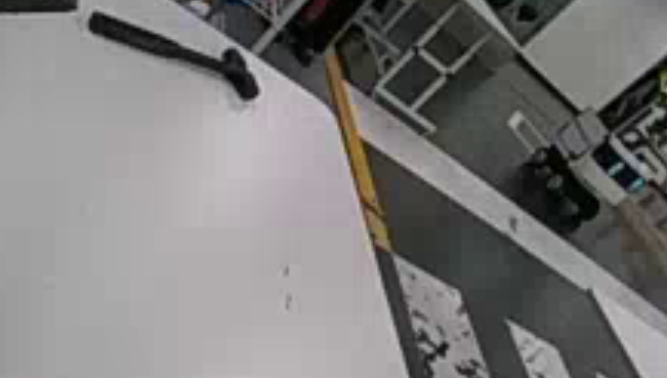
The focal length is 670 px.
In terms of distance to the camera, between point (106, 29) and point (493, 367) the larger belongs to point (493, 367).
Given point (262, 271) and point (459, 189), the farther one from the lens is point (459, 189).
When point (26, 26) and point (465, 182) are compared by camera distance, the farther is point (465, 182).
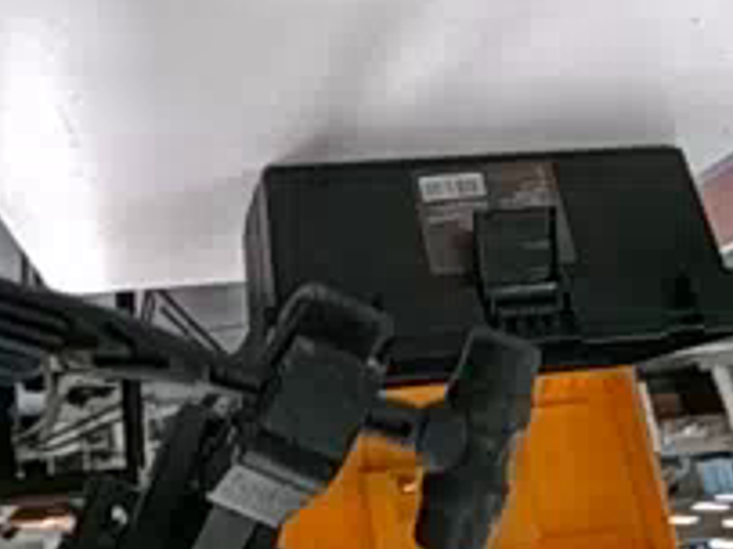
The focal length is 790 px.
In terms of distance to the camera, between point (290, 135) and point (81, 48) the larger belongs to point (290, 135).
Given point (258, 251) and point (597, 496), the farther one from the lens is point (597, 496).
When point (337, 456) and point (84, 19) are compared by camera distance, the farther is point (84, 19).
